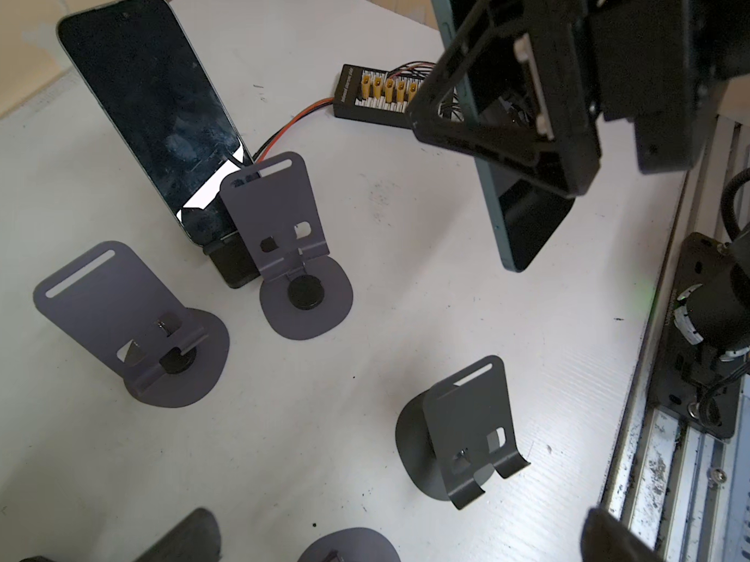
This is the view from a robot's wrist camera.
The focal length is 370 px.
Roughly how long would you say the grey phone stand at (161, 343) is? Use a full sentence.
The longest visible dimension of the grey phone stand at (161, 343) is 5 inches.
